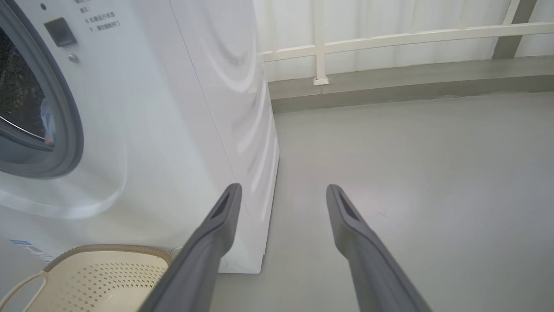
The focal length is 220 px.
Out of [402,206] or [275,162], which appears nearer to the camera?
[402,206]

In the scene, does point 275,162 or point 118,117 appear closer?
point 118,117

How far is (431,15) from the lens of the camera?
31.78 inches

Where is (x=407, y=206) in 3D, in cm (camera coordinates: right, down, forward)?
(29.9, 11.6, 48.7)

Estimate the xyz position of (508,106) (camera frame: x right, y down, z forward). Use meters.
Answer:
(0.809, -0.172, 0.711)

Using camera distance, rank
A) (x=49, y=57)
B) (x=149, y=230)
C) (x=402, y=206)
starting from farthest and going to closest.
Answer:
(x=402, y=206) → (x=149, y=230) → (x=49, y=57)

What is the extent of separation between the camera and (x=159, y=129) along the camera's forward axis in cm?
20.8

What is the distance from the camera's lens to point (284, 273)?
0.413 m

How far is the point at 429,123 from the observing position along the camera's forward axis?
2.359ft

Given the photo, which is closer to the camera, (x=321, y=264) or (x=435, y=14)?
(x=321, y=264)

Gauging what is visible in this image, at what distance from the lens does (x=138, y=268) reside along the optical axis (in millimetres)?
392

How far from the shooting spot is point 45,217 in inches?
13.64

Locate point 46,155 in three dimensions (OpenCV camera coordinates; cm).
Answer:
(-32.8, 0.0, 28.5)

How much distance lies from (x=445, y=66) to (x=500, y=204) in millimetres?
733

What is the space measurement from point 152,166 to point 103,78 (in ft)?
0.336

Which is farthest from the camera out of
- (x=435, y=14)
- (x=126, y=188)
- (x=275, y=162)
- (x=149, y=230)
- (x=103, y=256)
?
(x=435, y=14)

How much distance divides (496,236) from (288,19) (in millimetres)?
907

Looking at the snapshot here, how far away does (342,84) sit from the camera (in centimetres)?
92.0

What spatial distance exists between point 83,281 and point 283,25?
98.5cm

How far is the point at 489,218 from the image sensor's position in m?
0.425

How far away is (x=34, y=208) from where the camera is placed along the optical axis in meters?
0.345

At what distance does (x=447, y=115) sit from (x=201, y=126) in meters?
0.860

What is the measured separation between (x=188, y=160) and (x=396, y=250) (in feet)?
1.366
